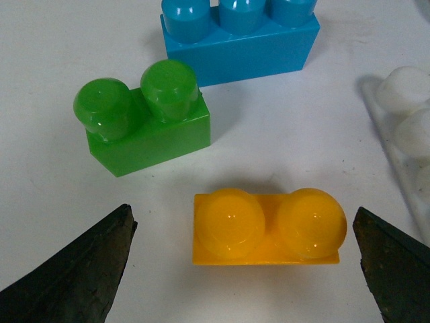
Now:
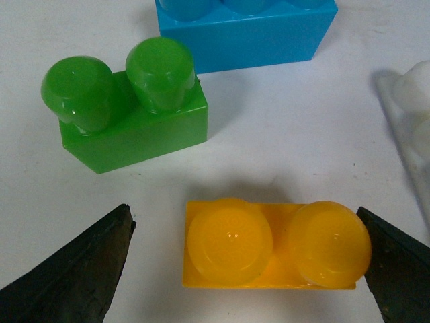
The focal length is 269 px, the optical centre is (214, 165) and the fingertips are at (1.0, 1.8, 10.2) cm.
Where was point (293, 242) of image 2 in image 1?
[282, 223]
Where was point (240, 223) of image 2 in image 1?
[237, 206]
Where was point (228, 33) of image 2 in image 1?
[225, 51]
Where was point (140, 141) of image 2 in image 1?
[153, 147]
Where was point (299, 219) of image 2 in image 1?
[287, 203]
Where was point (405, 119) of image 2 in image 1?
[387, 119]
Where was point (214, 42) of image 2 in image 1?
[214, 59]
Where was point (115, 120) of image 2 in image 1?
[133, 129]
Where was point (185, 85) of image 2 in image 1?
[189, 98]
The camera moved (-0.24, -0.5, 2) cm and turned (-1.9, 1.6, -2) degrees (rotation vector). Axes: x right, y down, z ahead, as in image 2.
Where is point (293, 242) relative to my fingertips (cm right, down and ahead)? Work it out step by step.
Match in image 1: (282, 223)
Lens distortion: small
With the camera's turn undone = (282, 223) rotated by (1.9, -1.6, 2) degrees = (272, 216)
Disparity in y = 216 - 242 = -26 px
Pixels from centre = 216 - 165 = 51 px
Depth = (focal length * move down - pixels from centre * move ahead) / disparity = (269 * (-0.5) - 51 * 2) / (-26) = (-134.5 - 102) / (-26) = -236.5 / (-26) = 9.1 cm
Right of the camera = (x - centre x) * depth / focal length = (293 - 214) * 9.1 / 269 = 2.7 cm
Down from the camera = (y - centre y) * depth / focal length = (242 - 165) * 9.1 / 269 = 2.6 cm
Offset = (right, down, depth) - fingertips = (2.7, 2.6, 9.1) - (1.0, 1.8, 10.2) = (1.7, 0.8, -1.1) cm
Would closing now pinch that exact spot? yes
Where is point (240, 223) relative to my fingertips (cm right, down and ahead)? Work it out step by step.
Match in image 1: (237, 206)
Lens distortion: small
With the camera's turn undone = (237, 206) rotated by (1.9, -1.6, 2) degrees = (228, 197)
Disparity in y = 197 - 223 = -26 px
Pixels from centre = 197 - 165 = 32 px
Depth = (focal length * move down - pixels from centre * move ahead) / disparity = (269 * (-0.5) - 32 * 2) / (-26) = (-134.5 - 64) / (-26) = -198.5 / (-26) = 7.6 cm
Right of the camera = (x - centre x) * depth / focal length = (240 - 214) * 7.6 / 269 = 0.7 cm
Down from the camera = (y - centre y) * depth / focal length = (223 - 165) * 7.6 / 269 = 1.6 cm
Offset = (right, down, depth) - fingertips = (0.7, 1.6, 7.6) - (1.0, 1.8, 10.2) = (-0.3, -0.2, -2.6) cm
Would closing now pinch that exact spot? maybe
